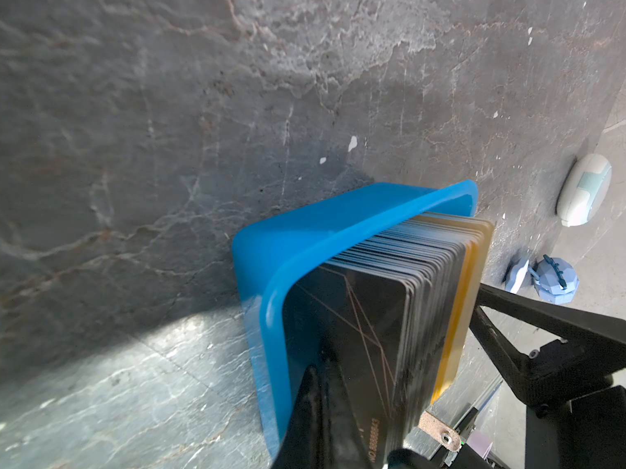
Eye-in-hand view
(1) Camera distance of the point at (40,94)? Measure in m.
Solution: About 0.06 m.
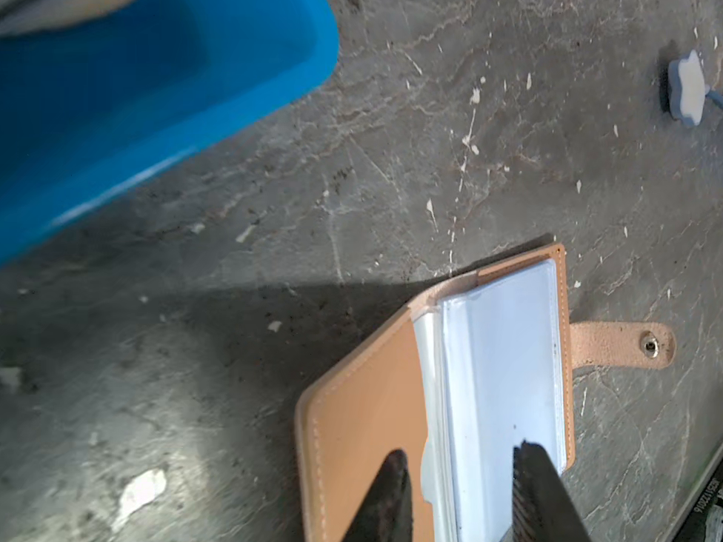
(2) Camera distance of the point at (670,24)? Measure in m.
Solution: About 0.29 m.
